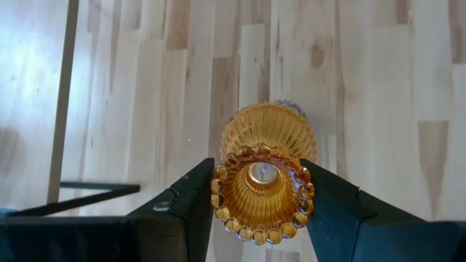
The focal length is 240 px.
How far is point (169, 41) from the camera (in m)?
0.386
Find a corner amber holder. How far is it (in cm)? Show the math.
Location: (264, 206)
Endpoints: (215, 171), (310, 176)
Apparent size = sqrt((310 - 215)**2 + (176 - 171)**2) = 95 px
Real size ~ 3.6 cm
Distance from the camera = focal length * real size / apparent size = 240 * 3.6 / 95 = 9.1 cm
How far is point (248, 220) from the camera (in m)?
0.088
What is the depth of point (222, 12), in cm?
36.9
